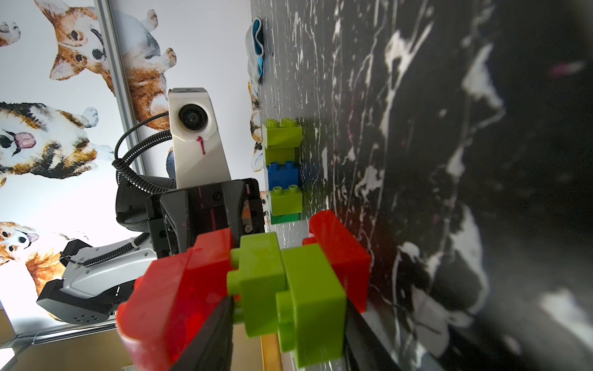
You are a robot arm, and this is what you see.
Is it more than 50 cm from the camera to the spot at pixel column 61, row 211? True or false? -> true
Tell me the distance from the viewpoint to the spot at pixel column 82, row 210. A rough figure will do. -> The depth is 73 cm.
does the spot at pixel column 213, row 123 sit closer to the lens than the spot at pixel column 44, row 204 does
True or false? -> true
Compute the depth of the spot at pixel column 305, row 119 in camera coordinates. A rough figure will do. -> Its depth is about 15 cm.
Would the spot at pixel column 257, row 138 be farther from the viewpoint than the spot at pixel column 467, row 287? True or false? -> true
What's the as-the-crow-flies distance from the spot at pixel column 305, row 119 to the spot at pixel column 82, row 210? A rough figure will do. -> ~94 cm
